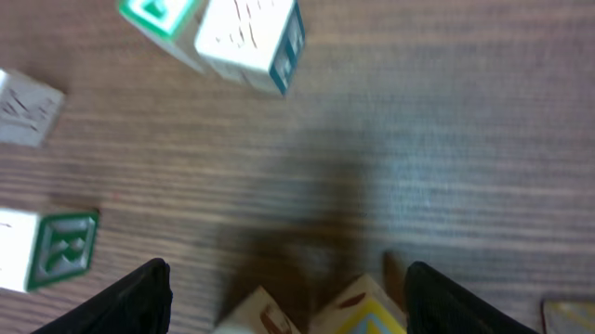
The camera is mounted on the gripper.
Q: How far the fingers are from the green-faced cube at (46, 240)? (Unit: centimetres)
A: About 10.2 cm from the green-faced cube at (46, 240).
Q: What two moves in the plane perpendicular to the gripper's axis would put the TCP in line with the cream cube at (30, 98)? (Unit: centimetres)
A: It's 12.3 cm to the left and 4.2 cm up.
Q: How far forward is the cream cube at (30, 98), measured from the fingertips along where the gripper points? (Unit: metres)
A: Close to 0.067 m.
